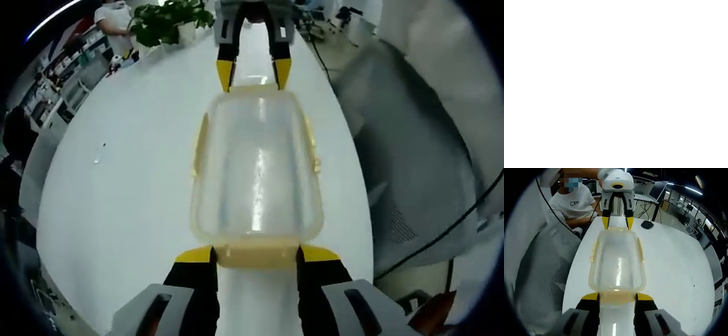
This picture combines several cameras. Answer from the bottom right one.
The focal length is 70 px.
Query: Give the depth of the white shirt at (x=575, y=204) relative to the camera. (Unit: centimetres) Format: JSON
Result: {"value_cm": 45.7}
Query: Please report the distance between the lens and the spot at pixel (x=609, y=274). (Unit: centimetres) Format: JSON
Result: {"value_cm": 19.3}
Query: dist the white shirt at (x=575, y=204) to the spot at pixel (x=671, y=223), in centimetres? Format: JSON
Result: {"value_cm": 320.9}
